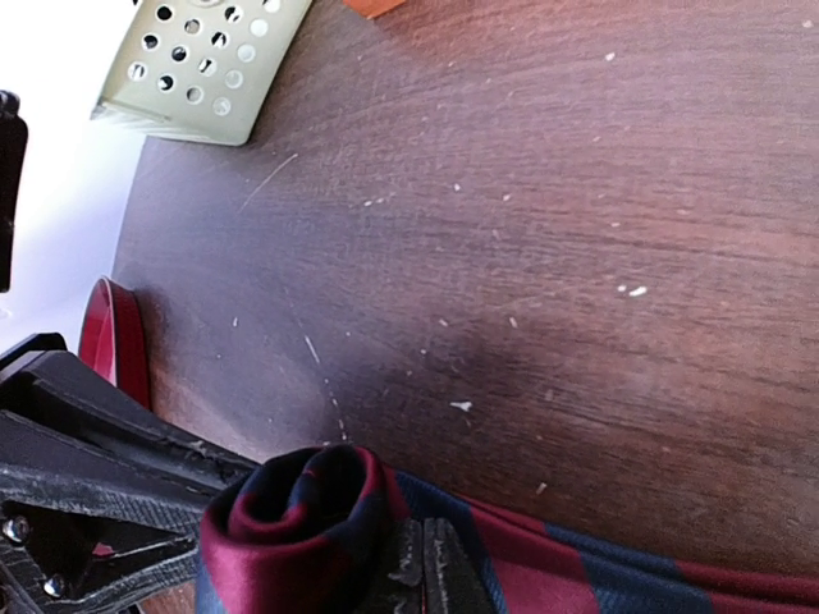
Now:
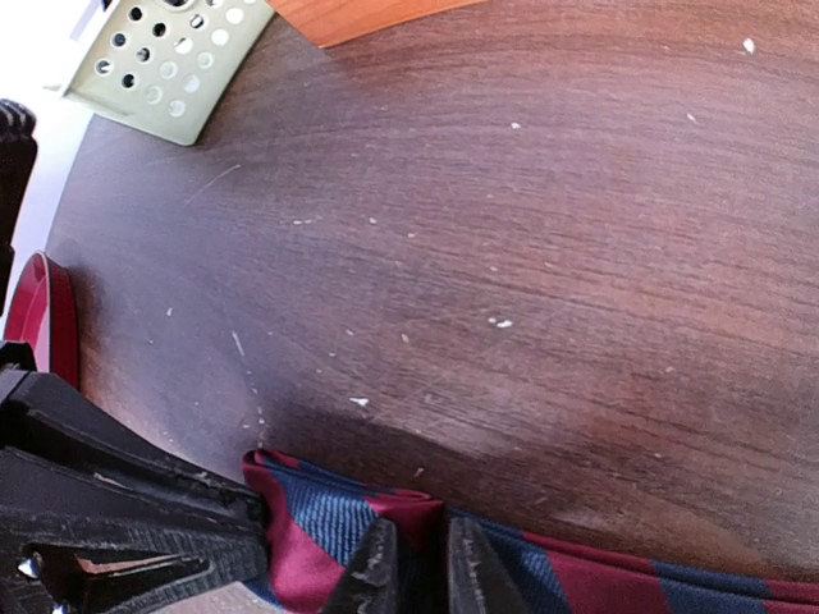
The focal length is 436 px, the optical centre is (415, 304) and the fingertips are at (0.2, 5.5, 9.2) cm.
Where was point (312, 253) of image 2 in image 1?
[389, 235]
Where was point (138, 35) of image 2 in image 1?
[170, 34]
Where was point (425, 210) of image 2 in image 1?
[520, 166]
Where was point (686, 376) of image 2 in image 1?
out of view
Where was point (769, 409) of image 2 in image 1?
out of view
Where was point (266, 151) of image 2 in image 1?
[325, 134]
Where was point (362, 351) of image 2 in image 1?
[461, 343]
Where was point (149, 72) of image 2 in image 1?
[187, 71]
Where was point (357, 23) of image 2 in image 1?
out of view
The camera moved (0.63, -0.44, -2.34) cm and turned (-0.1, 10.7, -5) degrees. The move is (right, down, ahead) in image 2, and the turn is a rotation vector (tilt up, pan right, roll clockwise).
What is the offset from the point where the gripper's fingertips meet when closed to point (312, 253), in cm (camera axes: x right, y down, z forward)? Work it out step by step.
Match in image 1: (389, 235)
Lens distortion: small
Without the rotation = (389, 235) rotated by (0.1, -10.7, 5) degrees = (312, 227)
Shift in y = 227 - 253 = -26 px
Pixels from centre = 227 - 304 = -77 px
Depth = (focal length · move down - pixels from centre · move ahead) / shift = (436 · (-0.44) - (-77) · (-2.34)) / (-26) = (-191.84 - 180.18) / (-26) = -372.02 / (-26) = 14.3 cm
Right of the camera = (x - centre x) · depth / focal length = (312 - 415) · 14.3 / 436 = -3.4 cm
Down from the camera = (y - centre y) · depth / focal length = (253 - 304) · 14.3 / 436 = -1.7 cm
Offset = (right, down, depth) - fingertips = (-3.4, -1.7, 14.3) - (0.2, 5.5, 9.2) = (-3.6, -7.2, 5.1) cm
Between the fingers? no
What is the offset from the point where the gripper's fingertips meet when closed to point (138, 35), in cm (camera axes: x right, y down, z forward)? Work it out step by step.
Match in image 1: (170, 34)
Lens distortion: significant, but it mostly cancels in the depth
Without the rotation = (170, 34) rotated by (0.1, -10.7, 5) degrees = (78, -30)
Shift in y = -30 - 35 = -65 px
Pixels from centre = -30 - 304 = -334 px
Depth = (focal length · move down - pixels from centre · move ahead) / shift = (436 · (-0.44) - (-334) · (-2.34)) / (-65) = (-191.84 - 781.56) / (-65) = -973.4 / (-65) = 15.0 cm
Right of the camera ≈ -13.1 cm
Down from the camera ≈ -12.8 cm
Offset = (right, down, depth) - fingertips = (-13.1, -12.8, 15.0) - (0.2, 5.5, 9.2) = (-13.3, -18.3, 5.8) cm
Between the fingers? no
